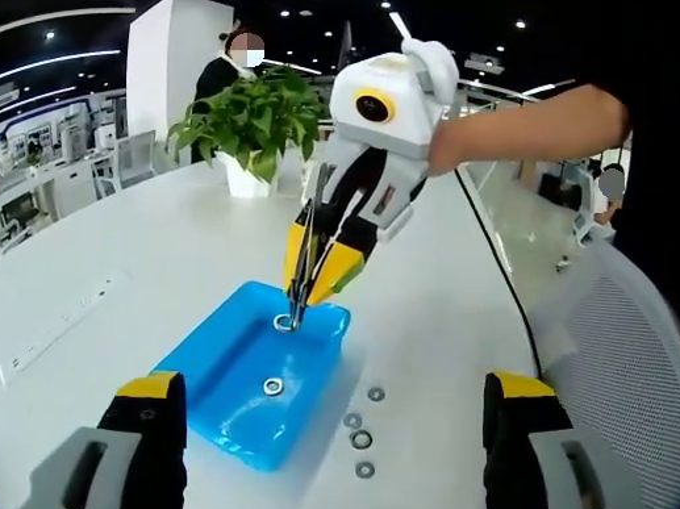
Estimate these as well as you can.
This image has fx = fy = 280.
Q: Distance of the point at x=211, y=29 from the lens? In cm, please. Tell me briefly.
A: Relative to the camera, the point at x=211, y=29 sits at a depth of 228.7 centimetres.
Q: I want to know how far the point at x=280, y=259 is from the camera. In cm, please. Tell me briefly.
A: From the viewpoint of this photo, the point at x=280, y=259 is 43.5 centimetres away.
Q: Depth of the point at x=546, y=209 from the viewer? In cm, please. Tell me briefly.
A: From where the picture was taken, the point at x=546, y=209 is about 350.6 centimetres away.
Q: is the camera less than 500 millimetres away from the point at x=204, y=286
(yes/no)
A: Yes.
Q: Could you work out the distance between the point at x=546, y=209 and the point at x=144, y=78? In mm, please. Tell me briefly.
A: The point at x=546, y=209 and the point at x=144, y=78 sit about 5920 millimetres from each other.
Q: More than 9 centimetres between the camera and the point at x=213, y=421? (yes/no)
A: Yes.
